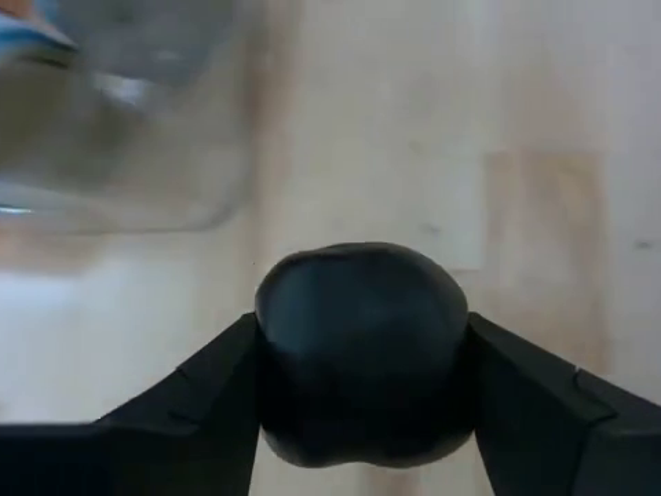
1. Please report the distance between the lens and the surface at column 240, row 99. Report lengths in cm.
21.9 centimeters
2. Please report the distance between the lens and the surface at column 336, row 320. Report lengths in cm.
8.7 centimeters
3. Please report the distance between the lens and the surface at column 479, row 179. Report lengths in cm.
18.2 centimeters
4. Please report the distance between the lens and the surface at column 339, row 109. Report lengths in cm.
20.4 centimeters
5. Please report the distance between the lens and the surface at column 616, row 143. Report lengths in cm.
17.0 centimeters
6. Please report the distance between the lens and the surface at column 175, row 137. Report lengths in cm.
22.6 centimeters
